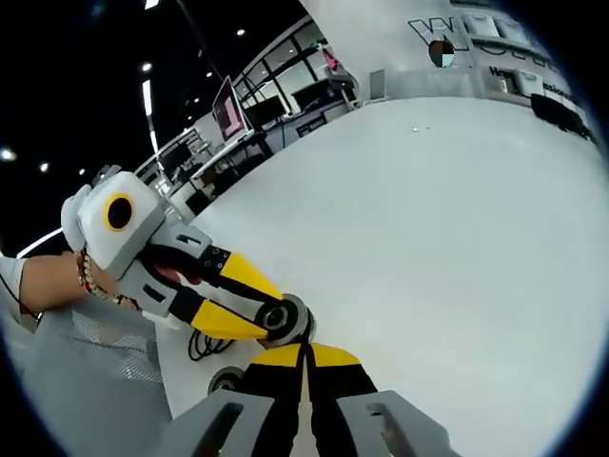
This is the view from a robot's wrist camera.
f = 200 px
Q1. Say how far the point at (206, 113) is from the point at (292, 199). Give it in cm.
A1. My estimate is 497.4 centimeters.

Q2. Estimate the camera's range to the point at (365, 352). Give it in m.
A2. About 0.104 meters from the camera.

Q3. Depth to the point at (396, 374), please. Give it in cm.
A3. I'd say 8.6 centimeters.

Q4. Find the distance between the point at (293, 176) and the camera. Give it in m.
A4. The point at (293, 176) sits about 0.367 meters away.

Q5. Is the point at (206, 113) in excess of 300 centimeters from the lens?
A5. yep

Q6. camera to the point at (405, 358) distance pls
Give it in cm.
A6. I'd say 9.1 centimeters.

